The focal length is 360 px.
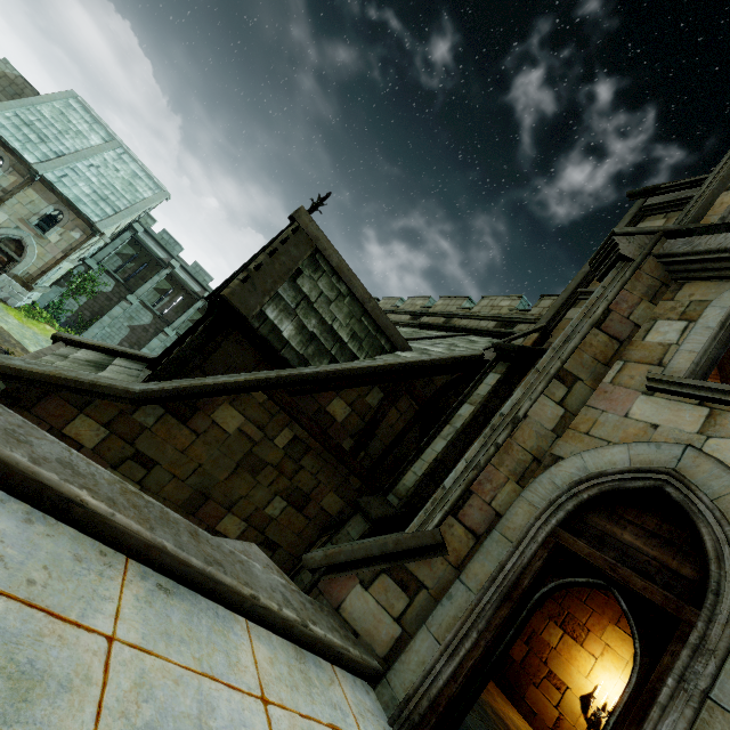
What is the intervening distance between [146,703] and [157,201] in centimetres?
3458

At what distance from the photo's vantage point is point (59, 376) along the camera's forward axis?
5.86m

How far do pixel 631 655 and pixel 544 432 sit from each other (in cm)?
745

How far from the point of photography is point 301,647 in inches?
150

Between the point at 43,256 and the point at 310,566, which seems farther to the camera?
the point at 43,256

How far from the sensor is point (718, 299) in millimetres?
5105

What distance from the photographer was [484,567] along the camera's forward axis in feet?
14.7

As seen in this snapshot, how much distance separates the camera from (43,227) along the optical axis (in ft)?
93.0

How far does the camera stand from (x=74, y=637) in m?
2.05

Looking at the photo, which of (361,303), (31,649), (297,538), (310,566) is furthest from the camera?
(361,303)

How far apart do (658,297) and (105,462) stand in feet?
32.0

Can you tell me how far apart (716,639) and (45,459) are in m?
5.46

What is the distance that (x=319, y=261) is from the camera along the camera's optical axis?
31.6 ft

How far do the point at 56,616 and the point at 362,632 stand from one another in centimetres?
353

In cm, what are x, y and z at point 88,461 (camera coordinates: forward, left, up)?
(315, 239, -83)

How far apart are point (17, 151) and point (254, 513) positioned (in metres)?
29.3

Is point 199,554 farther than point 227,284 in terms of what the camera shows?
No

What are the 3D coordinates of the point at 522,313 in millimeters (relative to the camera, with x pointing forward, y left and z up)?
(13805, -5975, 1963)

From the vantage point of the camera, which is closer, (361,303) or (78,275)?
(361,303)

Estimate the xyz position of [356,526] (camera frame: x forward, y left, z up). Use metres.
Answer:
(7.68, 0.18, -3.39)

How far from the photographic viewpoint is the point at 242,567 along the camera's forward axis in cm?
373

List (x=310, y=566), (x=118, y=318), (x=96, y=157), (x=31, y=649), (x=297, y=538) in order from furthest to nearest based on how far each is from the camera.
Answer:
1. (x=118, y=318)
2. (x=96, y=157)
3. (x=297, y=538)
4. (x=310, y=566)
5. (x=31, y=649)

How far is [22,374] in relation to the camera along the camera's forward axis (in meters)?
5.65
